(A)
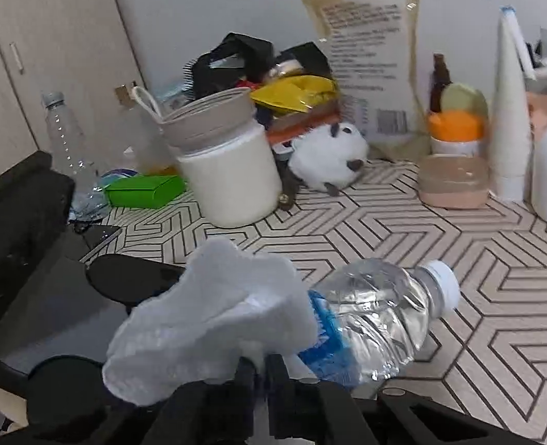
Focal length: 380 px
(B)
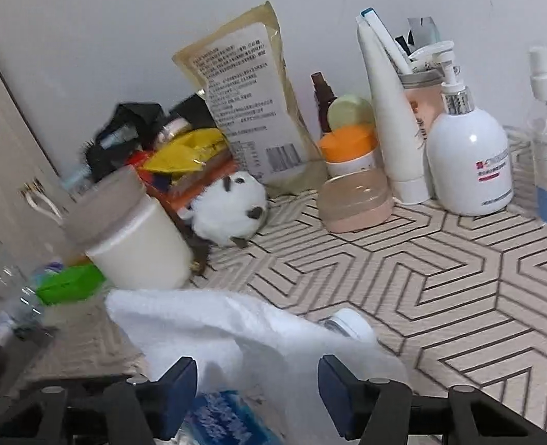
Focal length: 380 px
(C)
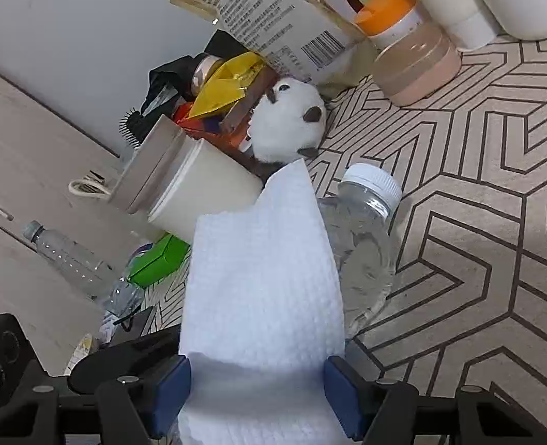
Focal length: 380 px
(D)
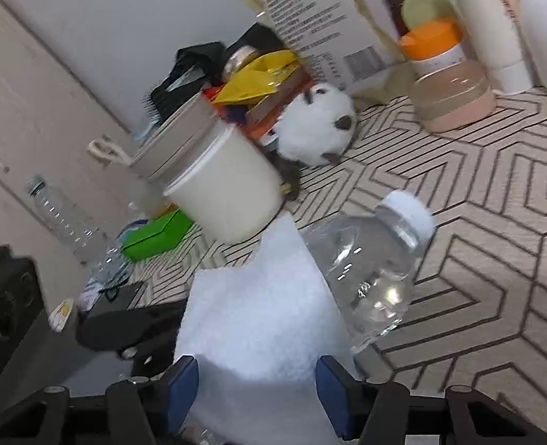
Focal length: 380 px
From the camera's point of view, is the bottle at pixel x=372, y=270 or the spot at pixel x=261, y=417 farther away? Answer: The bottle at pixel x=372, y=270.
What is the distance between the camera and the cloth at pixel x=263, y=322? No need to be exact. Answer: ~0.14 m.
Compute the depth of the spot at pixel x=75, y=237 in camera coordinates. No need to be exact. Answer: ~0.54 m.
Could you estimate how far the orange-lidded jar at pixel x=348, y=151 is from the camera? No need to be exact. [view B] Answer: ~0.41 m.
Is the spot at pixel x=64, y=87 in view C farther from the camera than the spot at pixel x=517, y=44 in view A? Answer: Yes.
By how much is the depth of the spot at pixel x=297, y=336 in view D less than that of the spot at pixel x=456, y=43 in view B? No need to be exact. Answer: 0.26 m.
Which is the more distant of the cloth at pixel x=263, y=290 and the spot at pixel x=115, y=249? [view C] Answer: The spot at pixel x=115, y=249.
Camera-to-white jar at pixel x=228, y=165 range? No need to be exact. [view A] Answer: ~0.38 m.
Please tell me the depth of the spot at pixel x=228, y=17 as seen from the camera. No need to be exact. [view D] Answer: ~0.64 m.
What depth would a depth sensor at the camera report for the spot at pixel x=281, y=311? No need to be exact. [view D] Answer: ~0.14 m.
